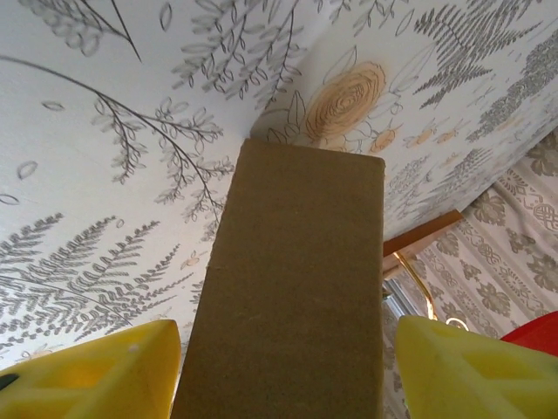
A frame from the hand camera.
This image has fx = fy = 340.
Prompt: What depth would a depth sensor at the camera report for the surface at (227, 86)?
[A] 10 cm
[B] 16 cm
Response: A

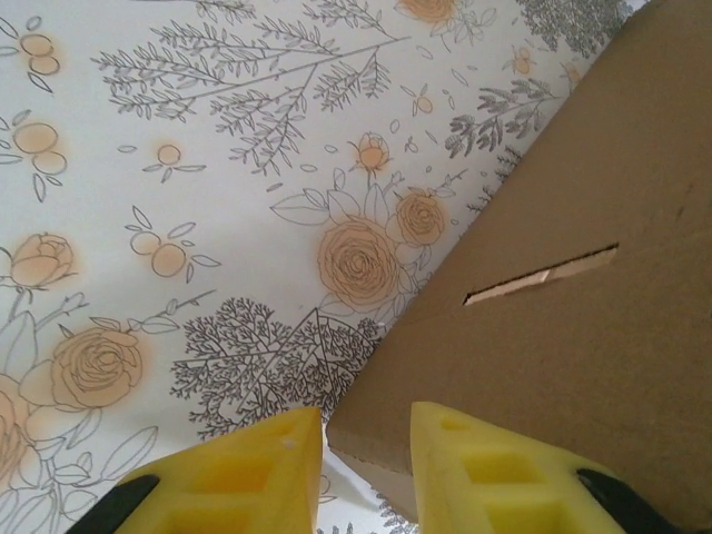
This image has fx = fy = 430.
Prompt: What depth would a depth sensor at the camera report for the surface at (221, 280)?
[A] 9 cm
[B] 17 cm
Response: B

